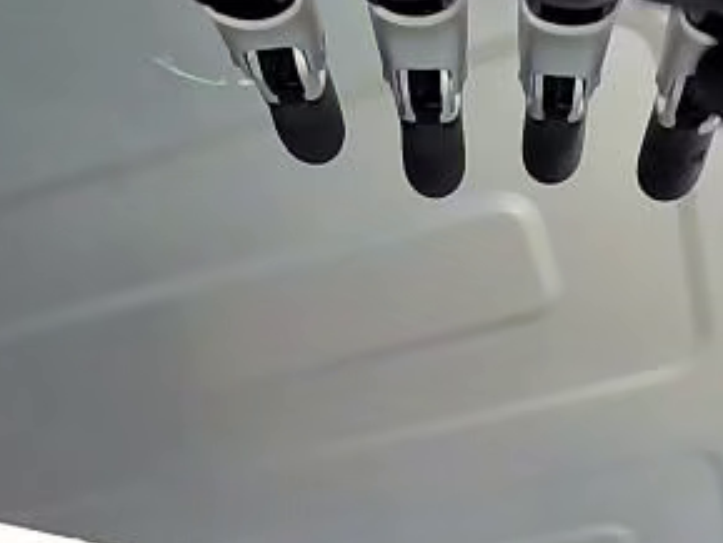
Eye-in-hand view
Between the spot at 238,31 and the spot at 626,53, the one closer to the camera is the spot at 238,31.
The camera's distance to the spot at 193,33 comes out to 19 cm.
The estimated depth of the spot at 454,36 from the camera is 13 cm.
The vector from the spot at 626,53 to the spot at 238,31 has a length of 9 cm.
